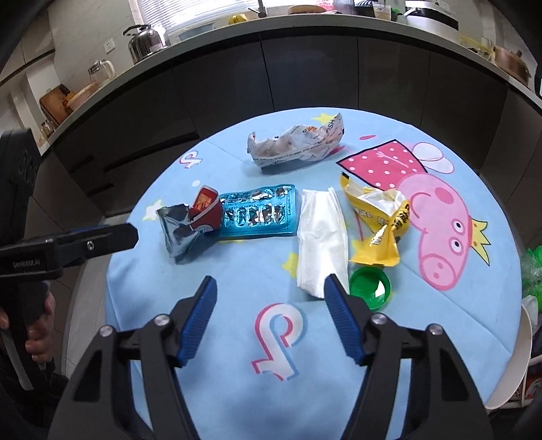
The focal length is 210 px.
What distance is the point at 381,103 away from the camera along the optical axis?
2.174ft

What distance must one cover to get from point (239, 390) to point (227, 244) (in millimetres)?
142

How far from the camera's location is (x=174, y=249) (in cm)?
19.6

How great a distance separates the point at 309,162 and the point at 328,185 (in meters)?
0.051

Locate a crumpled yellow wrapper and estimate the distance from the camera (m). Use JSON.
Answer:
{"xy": [379, 220], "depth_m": 0.170}

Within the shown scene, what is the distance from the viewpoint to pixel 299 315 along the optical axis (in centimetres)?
15.6

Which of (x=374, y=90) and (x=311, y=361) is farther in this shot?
(x=374, y=90)

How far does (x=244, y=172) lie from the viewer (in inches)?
10.98

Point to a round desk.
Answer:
(446,316)

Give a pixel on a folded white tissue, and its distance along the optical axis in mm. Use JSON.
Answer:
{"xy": [320, 238], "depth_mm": 179}

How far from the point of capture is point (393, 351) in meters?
0.053

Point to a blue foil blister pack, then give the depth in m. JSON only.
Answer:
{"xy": [259, 211], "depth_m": 0.213}

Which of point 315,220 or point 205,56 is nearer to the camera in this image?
point 315,220

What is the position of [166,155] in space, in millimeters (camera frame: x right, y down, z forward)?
(-511, -338, 876)

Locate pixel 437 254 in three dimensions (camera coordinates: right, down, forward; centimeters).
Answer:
(16.4, 2.9, 15.7)

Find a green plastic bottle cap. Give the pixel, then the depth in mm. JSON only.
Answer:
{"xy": [370, 286], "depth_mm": 156}

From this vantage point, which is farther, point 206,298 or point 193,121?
point 193,121

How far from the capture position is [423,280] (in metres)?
0.148

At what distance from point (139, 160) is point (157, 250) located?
3.066 feet

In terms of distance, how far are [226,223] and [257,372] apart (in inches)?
5.82

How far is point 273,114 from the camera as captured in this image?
15.01 inches

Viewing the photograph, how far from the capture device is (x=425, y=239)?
17.0 cm
